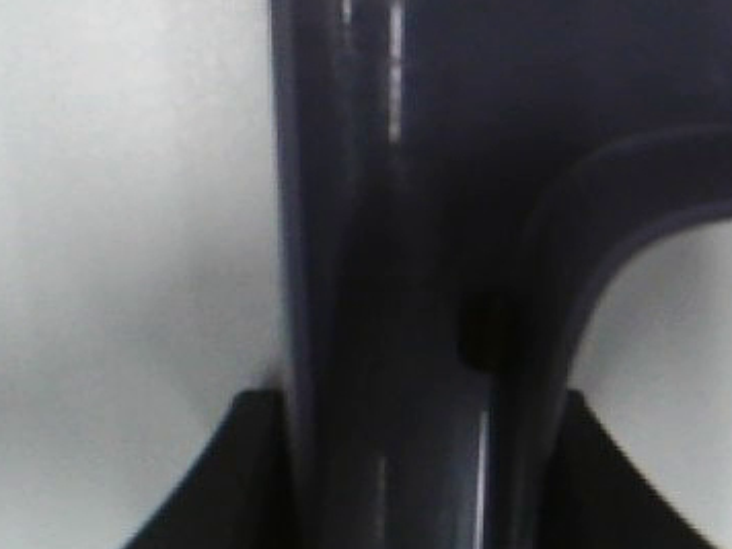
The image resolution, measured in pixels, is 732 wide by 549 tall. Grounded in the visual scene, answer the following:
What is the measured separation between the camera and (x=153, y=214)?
121 mm

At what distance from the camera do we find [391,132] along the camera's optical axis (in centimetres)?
12.1

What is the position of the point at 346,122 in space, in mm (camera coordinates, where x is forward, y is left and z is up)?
(120, 2, 18)

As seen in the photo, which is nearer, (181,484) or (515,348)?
(181,484)

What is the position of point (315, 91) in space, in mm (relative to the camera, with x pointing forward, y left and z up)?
(118, 6, 22)

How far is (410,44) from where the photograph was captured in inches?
4.65

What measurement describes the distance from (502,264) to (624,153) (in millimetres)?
20

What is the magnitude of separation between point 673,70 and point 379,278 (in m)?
0.04

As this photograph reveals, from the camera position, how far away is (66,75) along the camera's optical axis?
0.12 m

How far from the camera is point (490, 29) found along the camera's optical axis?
0.12m

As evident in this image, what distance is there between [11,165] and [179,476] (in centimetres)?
4.4

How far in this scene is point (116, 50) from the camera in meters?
0.12

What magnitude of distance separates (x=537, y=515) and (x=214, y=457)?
3.3 centimetres

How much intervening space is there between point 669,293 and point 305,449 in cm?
5.0

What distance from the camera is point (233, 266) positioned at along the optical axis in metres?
0.12

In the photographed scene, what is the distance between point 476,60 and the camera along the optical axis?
119mm

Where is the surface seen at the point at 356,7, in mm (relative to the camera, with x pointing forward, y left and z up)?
(116, 1, 31)

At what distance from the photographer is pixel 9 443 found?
0.13 metres

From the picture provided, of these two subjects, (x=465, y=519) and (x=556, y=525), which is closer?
(x=556, y=525)

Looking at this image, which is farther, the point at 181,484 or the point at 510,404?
the point at 510,404

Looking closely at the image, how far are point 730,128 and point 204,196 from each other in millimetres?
65
